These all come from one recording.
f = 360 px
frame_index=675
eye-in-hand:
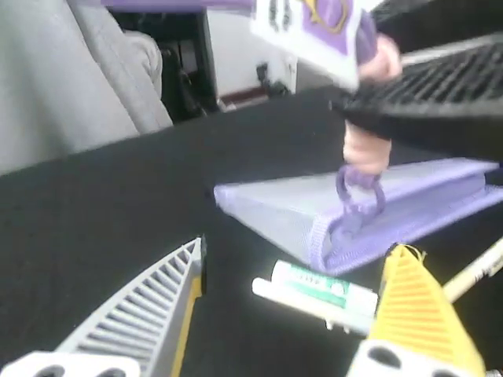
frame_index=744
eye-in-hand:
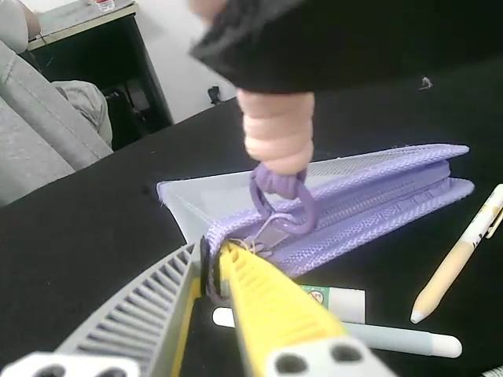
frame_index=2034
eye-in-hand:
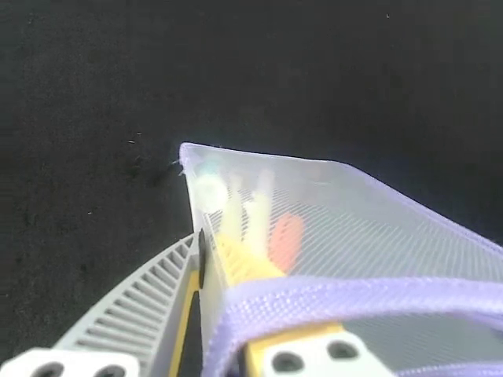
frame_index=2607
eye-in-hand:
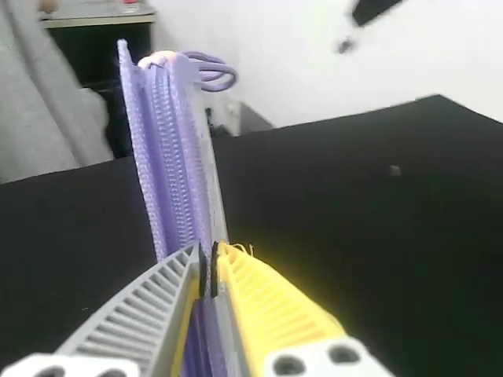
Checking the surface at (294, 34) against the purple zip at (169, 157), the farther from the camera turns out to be the surface at (294, 34).
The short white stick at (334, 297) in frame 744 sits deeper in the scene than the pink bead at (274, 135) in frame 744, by 137 mm.
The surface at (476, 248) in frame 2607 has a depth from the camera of 345 mm.
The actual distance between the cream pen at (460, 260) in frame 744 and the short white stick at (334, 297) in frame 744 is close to 87 mm.
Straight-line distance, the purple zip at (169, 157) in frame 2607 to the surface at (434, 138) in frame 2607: 466 mm.
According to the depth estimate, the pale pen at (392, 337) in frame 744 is 201 mm from the camera.
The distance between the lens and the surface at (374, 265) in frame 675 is 317 mm.
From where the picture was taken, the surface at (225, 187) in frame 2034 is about 258 mm away.
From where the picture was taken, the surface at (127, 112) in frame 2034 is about 282 mm away.
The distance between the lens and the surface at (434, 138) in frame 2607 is 502 mm.
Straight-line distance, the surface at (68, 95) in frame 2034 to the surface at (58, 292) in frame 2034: 148 mm.
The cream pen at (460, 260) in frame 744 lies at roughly 235 mm from the camera.
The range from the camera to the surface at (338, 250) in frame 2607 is 338 mm.
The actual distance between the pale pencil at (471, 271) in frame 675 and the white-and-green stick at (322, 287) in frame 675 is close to 125 mm.
